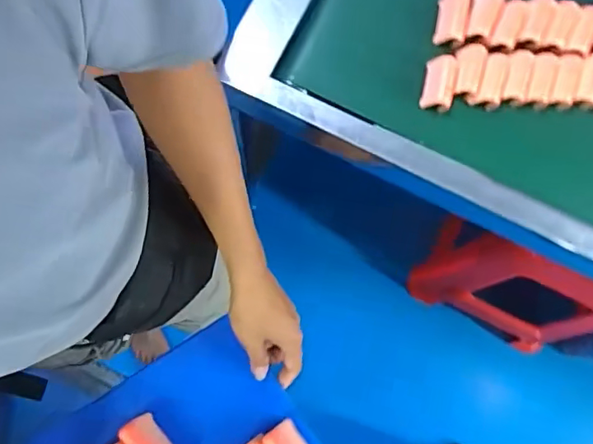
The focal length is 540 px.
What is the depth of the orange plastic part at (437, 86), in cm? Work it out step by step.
Endpoints: (450, 54), (440, 111)
Actual size: about 8.6 cm
Size in the image = sqrt((450 - 440)^2 + (111 - 54)^2) = 58 px
Distance = focal length * actual size / size in the image = 540 * 8.6 / 58 = 80.1 cm
